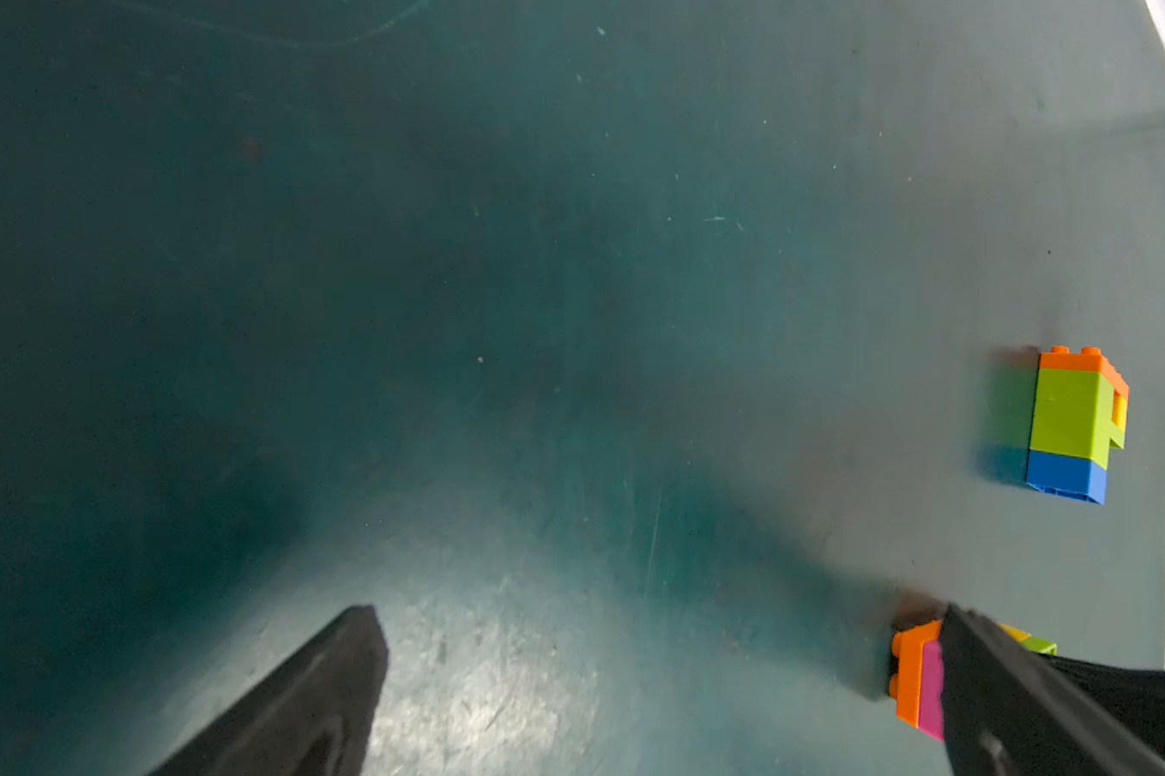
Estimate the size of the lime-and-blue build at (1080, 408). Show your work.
Physical size ≈ 8.0 cm
Opposite edges: (1070, 497), (1088, 347)
Size in pixels = √((1088 - 1070)² + (497 - 347)²) = 151 px
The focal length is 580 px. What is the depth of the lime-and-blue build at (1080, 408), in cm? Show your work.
Depth = focal length × physical size / size in pixels = 580 × 8.0 / 151 = 30.7 cm
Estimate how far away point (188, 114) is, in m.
0.096
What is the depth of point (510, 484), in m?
0.133
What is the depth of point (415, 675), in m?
0.120
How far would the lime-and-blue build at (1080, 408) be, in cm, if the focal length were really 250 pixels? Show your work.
Depth = focal length × physical size / size in pixels = 250 × 8.0 / 151 = 13.2 cm
